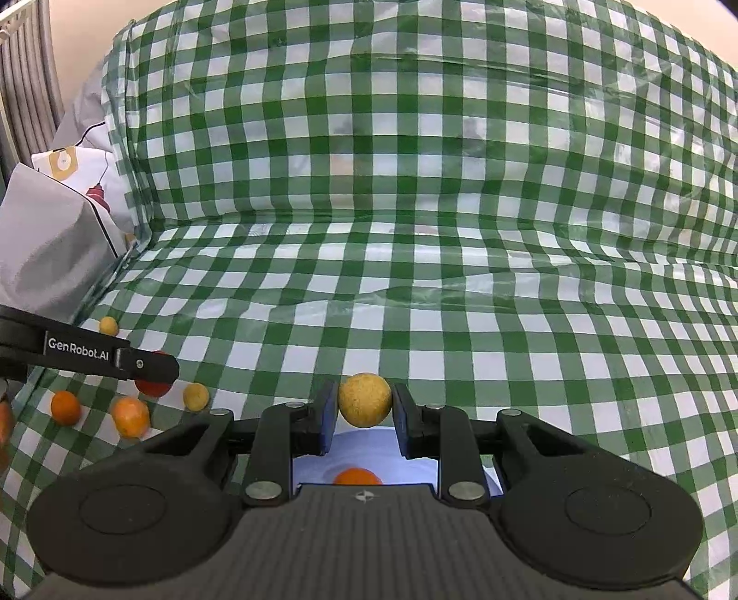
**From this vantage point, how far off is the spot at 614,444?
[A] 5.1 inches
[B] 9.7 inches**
B

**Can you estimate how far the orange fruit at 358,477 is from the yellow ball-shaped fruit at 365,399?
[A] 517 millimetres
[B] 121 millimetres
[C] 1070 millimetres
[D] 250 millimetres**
B

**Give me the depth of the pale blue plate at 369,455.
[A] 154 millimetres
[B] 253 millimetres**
B

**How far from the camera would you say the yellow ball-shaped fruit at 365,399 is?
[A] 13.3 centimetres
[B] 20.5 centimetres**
A

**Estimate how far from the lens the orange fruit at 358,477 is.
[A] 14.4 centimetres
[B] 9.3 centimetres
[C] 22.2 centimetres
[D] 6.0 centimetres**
C

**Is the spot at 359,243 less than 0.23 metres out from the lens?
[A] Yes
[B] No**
B

